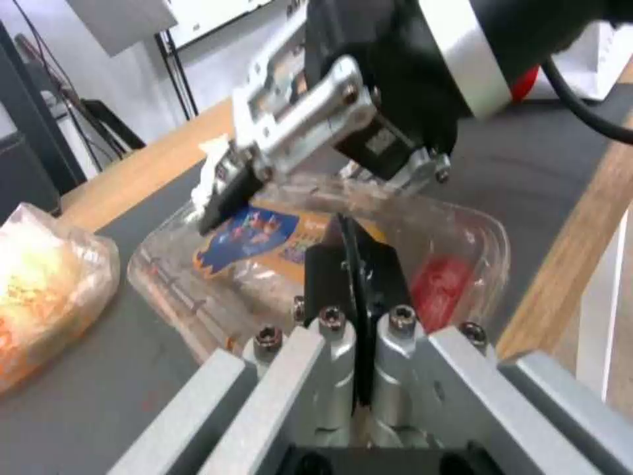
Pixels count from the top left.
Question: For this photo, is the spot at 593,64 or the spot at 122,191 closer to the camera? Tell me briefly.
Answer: The spot at 593,64, by the look of it.

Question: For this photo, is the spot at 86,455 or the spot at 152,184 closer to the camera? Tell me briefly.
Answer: The spot at 86,455, by the look of it.

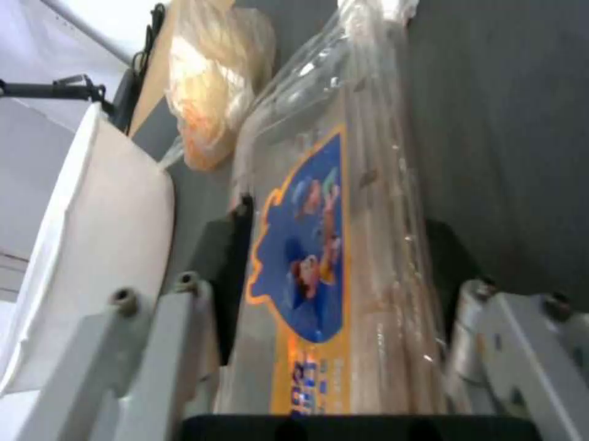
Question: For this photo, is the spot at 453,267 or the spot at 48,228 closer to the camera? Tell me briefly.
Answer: The spot at 453,267, by the look of it.

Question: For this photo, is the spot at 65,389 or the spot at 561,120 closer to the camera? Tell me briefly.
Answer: The spot at 65,389, by the look of it.

